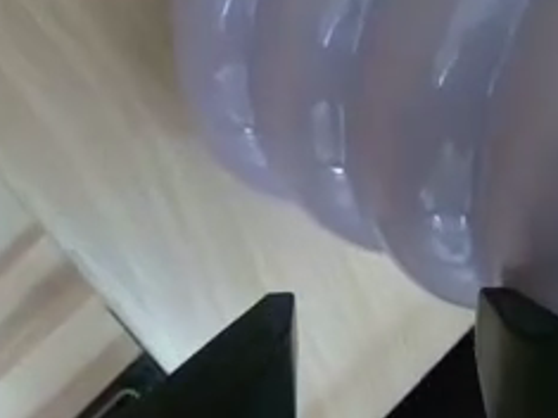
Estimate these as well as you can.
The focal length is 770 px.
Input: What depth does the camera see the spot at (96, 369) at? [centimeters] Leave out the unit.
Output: 39.9
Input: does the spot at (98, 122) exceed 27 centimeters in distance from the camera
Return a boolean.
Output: False
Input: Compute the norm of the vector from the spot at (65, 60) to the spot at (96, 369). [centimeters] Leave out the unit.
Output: 27.4
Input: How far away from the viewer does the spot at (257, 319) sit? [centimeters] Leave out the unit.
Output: 9.5
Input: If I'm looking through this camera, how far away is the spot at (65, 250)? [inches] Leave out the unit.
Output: 6.9
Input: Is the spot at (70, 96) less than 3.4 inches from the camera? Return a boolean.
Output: False
